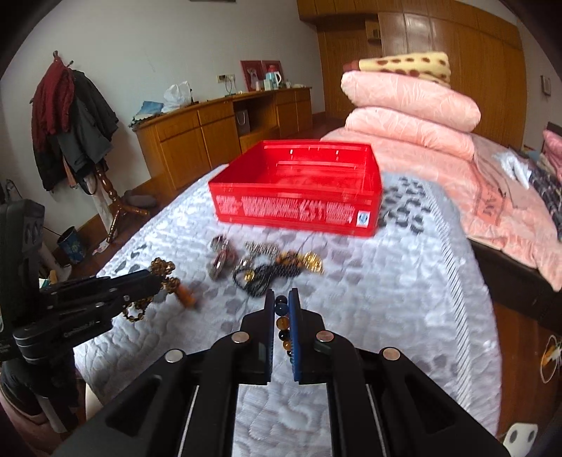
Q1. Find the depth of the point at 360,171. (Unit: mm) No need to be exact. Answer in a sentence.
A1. The camera is 426 millimeters from the point at 360,171.

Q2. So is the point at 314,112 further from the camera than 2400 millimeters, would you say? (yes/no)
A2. Yes.

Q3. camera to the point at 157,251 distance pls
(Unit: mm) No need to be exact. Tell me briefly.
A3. Close to 298 millimeters.

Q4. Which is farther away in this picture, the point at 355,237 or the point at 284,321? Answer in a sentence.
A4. I think the point at 355,237.

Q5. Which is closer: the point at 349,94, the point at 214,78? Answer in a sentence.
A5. That would be the point at 349,94.

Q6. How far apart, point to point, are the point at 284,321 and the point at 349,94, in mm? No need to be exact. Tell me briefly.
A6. 1038 millimeters or so.

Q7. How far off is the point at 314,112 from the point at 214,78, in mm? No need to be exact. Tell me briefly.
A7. Approximately 2178 millimeters.

